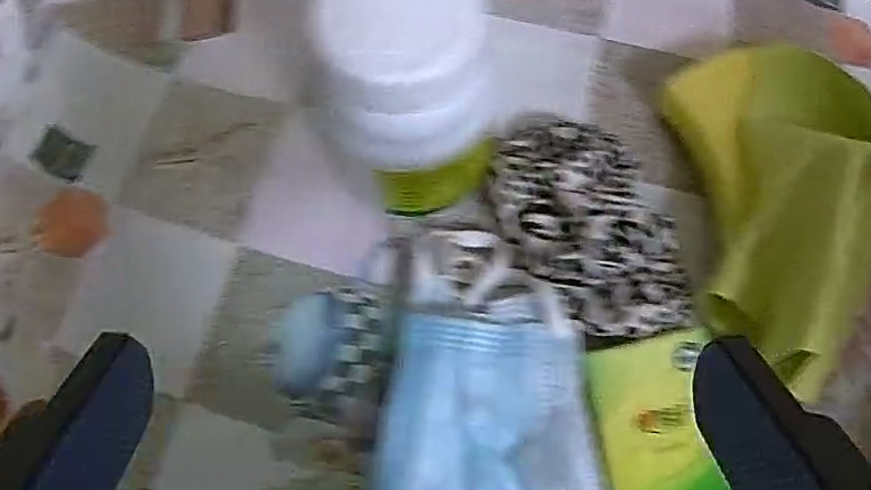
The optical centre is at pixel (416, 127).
Operator: position of the light blue face mask wrt camera, x forward, y left, z up, units metres?
Robot: (0.220, -0.021, -0.093)
Operator: From the gripper camera's point of view, where exactly is the white-capped green bottle? Please answer with x, y, z in metres using the axes x forward, y left, z up.
Robot: (0.188, 0.005, 0.020)
